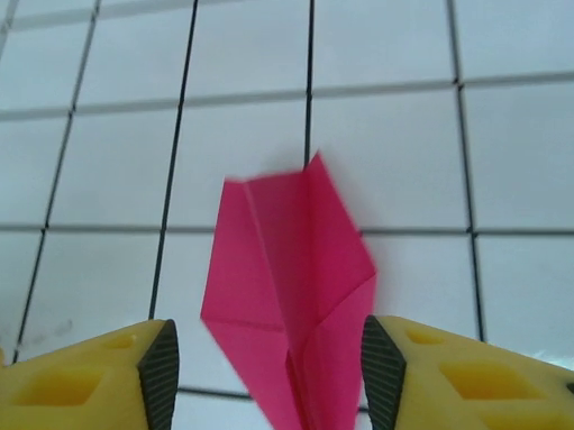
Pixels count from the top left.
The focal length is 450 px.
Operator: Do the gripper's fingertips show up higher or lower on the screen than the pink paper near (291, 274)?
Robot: lower
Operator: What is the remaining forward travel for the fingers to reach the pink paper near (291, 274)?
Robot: 14.1 cm
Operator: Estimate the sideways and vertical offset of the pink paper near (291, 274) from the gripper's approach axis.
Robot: 1.6 cm to the right, 9.6 cm down
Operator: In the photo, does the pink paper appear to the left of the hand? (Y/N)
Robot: N
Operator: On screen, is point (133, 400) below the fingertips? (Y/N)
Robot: Y
